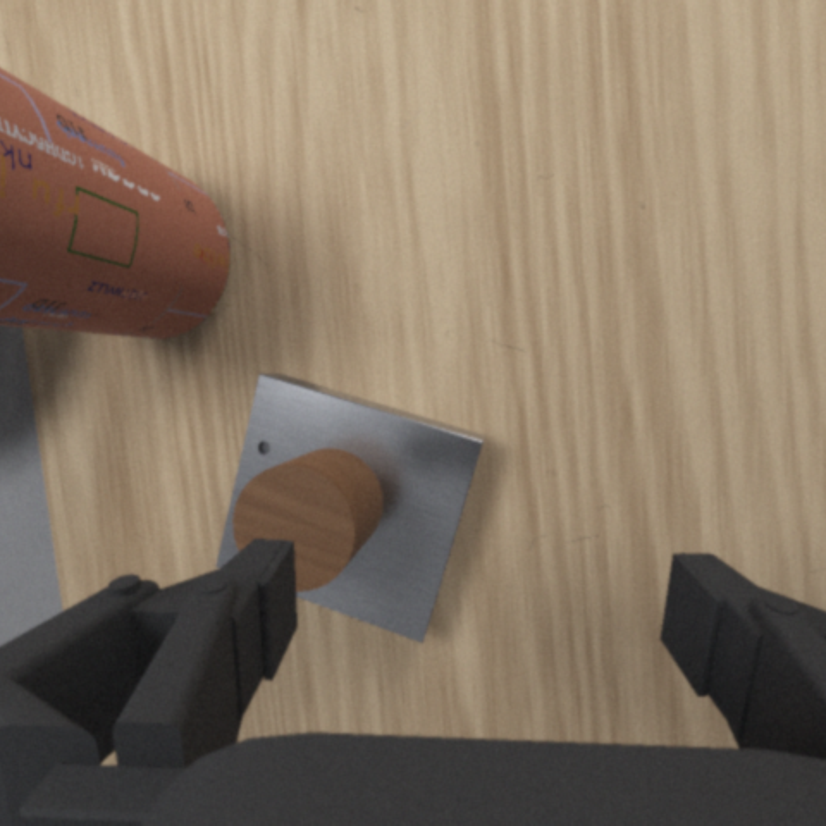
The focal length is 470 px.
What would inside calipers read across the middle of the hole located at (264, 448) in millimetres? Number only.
6
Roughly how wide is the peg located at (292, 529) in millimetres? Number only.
44
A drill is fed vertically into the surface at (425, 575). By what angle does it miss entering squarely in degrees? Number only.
0
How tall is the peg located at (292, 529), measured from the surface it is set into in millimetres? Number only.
36
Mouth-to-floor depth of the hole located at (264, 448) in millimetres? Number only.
4
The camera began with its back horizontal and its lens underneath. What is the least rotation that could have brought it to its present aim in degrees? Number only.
13
